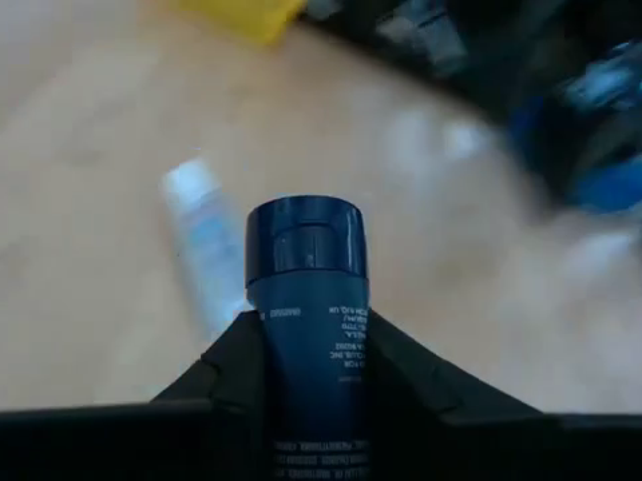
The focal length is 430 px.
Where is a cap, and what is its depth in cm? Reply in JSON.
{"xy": [305, 238], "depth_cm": 8.9}
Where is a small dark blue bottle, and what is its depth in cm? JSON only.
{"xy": [305, 307], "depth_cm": 8.4}
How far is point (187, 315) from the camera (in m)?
0.187
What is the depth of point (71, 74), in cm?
25.9
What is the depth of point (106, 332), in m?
0.169
